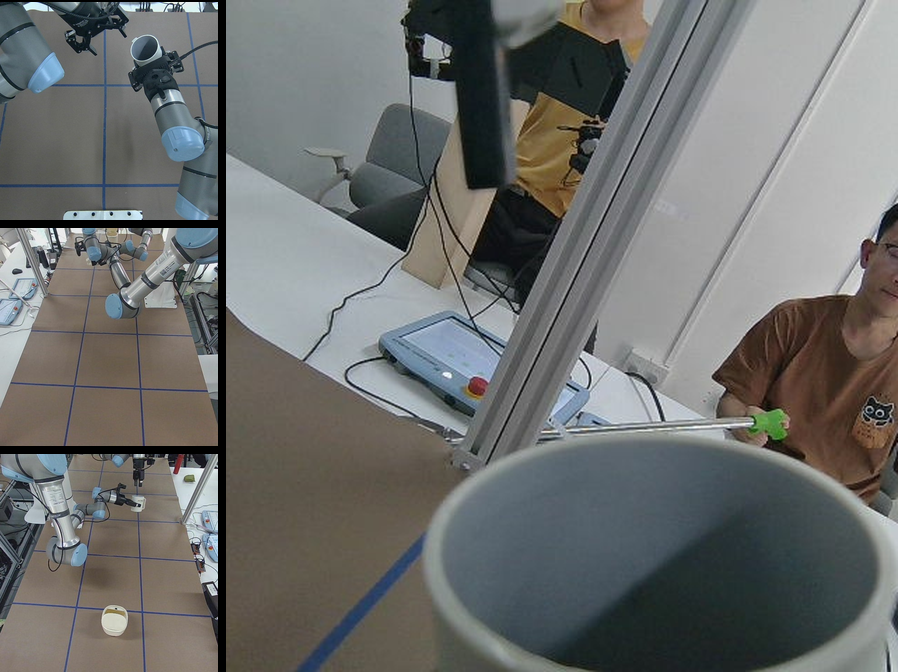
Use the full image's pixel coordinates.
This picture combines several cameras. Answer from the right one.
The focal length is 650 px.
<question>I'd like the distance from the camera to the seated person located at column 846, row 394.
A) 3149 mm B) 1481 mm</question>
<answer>B</answer>
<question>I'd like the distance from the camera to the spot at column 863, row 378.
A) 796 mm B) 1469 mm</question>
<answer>B</answer>
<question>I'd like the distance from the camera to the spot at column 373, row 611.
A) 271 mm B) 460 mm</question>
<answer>B</answer>
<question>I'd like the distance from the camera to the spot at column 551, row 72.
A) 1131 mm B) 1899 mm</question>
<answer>A</answer>
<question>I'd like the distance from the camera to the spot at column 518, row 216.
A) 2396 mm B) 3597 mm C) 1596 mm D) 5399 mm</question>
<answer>C</answer>
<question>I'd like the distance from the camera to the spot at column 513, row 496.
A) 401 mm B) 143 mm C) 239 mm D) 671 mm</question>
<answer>B</answer>
